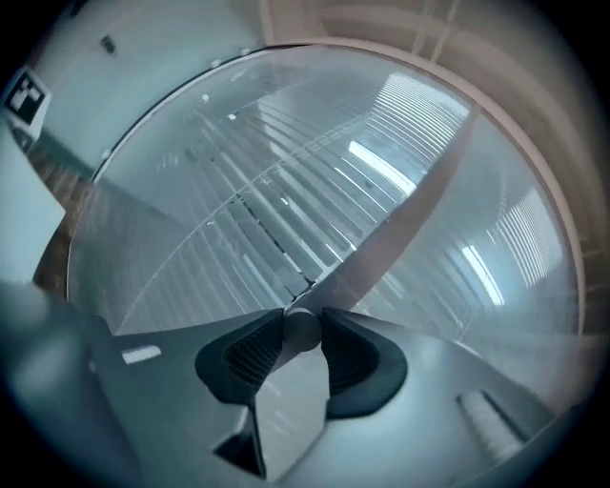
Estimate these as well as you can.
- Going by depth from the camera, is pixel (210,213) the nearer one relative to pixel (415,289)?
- No.
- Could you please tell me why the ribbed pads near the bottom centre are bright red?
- Those ribbed pads are actually black, not bright red.
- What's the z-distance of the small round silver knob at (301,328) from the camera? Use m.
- About 0.106 m.
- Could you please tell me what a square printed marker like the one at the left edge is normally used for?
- Helping cameras track position
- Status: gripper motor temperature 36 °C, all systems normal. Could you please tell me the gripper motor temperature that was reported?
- The reported gripper motor temperature is 36 °C.
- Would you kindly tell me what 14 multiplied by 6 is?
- 14 multiplied by 6 is 84.
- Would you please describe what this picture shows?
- A fisheye view looks past a gripper toward a large, rounded, shiny surface with striped patterns and bright reflections.
